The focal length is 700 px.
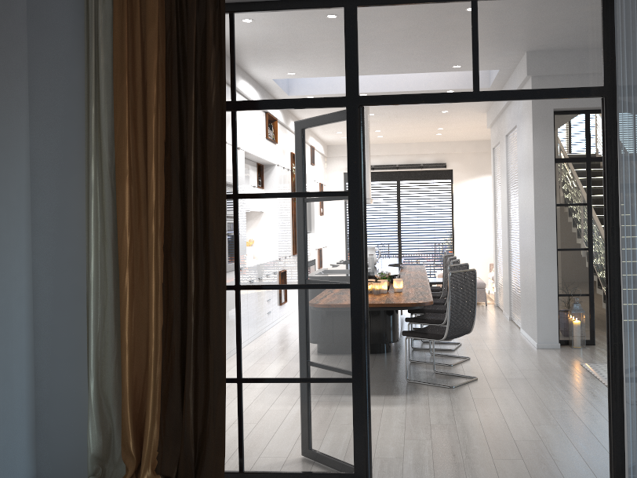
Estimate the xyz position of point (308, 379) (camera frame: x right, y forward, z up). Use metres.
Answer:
(-0.05, 3.90, -0.78)

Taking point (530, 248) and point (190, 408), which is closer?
point (190, 408)

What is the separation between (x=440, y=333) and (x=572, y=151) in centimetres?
307

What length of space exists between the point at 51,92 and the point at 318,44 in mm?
1480

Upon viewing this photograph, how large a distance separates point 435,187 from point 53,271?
13.2 meters

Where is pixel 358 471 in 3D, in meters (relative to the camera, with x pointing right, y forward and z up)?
(0.22, 3.87, -1.28)

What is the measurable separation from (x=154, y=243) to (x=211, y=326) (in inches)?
20.8

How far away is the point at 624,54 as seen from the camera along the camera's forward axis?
3385mm

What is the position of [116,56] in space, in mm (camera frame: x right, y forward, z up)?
(-1070, 3723, 966)

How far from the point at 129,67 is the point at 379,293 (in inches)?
134

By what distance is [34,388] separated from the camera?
3.90 m

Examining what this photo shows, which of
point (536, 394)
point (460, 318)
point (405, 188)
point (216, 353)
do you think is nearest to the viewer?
point (216, 353)

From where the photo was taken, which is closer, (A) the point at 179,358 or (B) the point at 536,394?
(A) the point at 179,358

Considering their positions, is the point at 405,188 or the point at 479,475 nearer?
the point at 479,475

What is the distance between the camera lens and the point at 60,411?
3.88 m

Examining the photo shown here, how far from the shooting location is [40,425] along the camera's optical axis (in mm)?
3895

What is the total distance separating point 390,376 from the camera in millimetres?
6589

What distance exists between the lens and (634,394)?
134 inches

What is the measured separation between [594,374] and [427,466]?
2.95 meters

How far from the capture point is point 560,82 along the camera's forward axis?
3.68 m

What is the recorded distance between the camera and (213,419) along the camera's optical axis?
353cm

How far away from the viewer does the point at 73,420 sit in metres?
3.87

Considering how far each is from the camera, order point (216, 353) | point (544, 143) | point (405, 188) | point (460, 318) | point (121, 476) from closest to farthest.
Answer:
1. point (216, 353)
2. point (121, 476)
3. point (460, 318)
4. point (544, 143)
5. point (405, 188)
